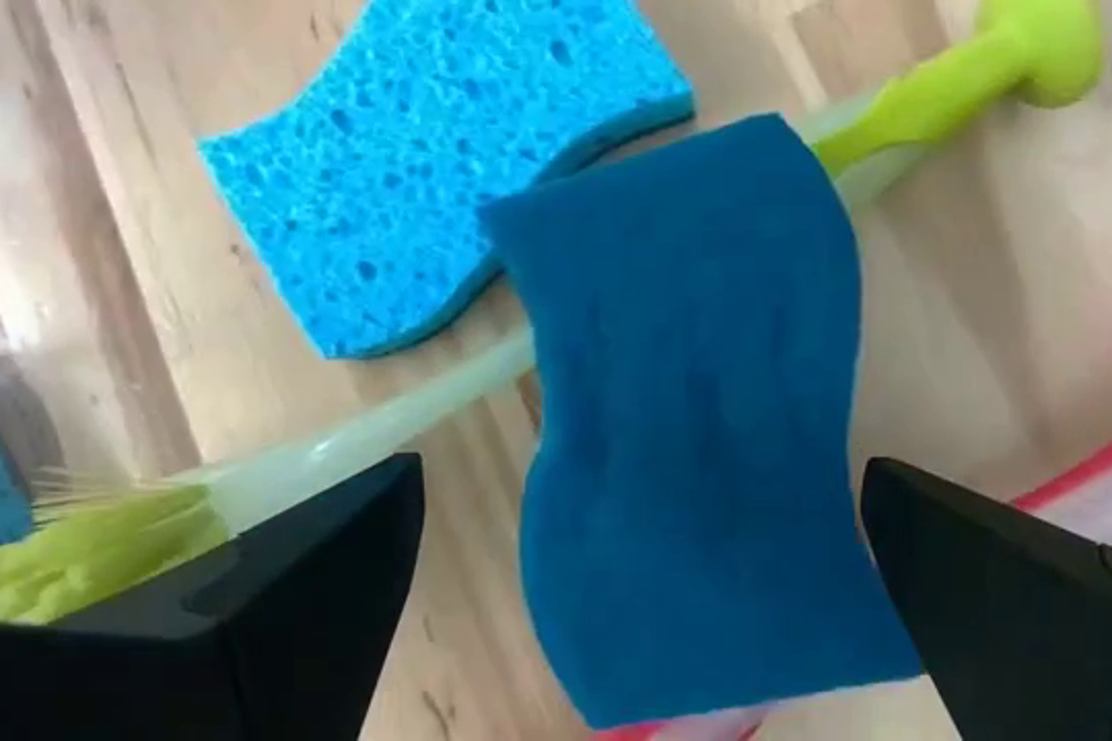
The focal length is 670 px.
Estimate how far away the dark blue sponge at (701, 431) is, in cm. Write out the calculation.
Physical span ≈ 5.7 cm
Edge pixels: (536, 457), (852, 409)
Span in the image = √((852 − 536)² + (457 − 409)²) = 320 px
Depth = focal length × physical span ÷ span in the image = 670 × 5.7 ÷ 320 = 11.9 cm
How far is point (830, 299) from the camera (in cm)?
11.5
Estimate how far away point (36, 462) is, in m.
0.181
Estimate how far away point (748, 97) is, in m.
0.156
